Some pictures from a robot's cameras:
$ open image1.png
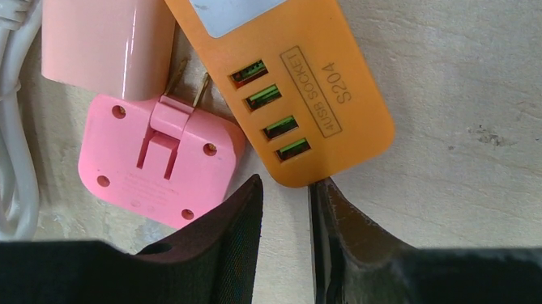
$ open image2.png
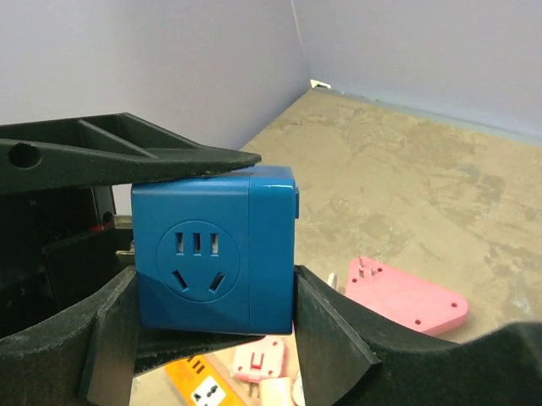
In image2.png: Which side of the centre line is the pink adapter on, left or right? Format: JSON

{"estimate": "right"}

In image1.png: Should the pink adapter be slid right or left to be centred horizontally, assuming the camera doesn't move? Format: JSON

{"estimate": "right"}

